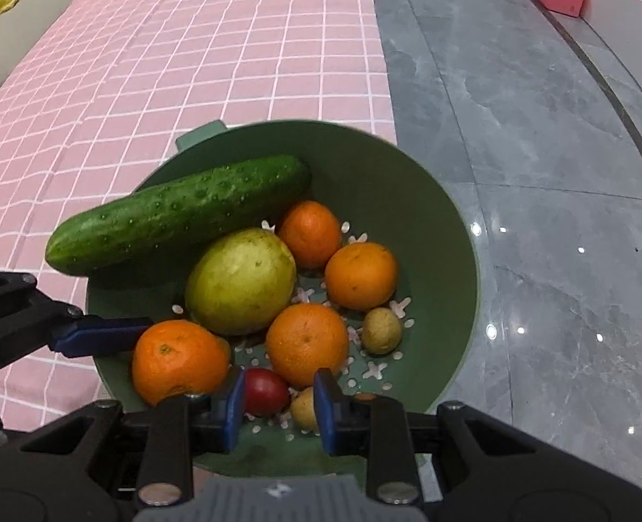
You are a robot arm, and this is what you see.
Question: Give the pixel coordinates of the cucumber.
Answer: (178, 215)

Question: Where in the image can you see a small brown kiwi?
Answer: (381, 331)

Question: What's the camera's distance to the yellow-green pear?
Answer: 20.9 cm from the camera.

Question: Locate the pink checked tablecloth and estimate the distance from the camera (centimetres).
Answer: (178, 54), 43.6 cm

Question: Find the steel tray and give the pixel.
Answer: I can't tell, because I don't see any steel tray.

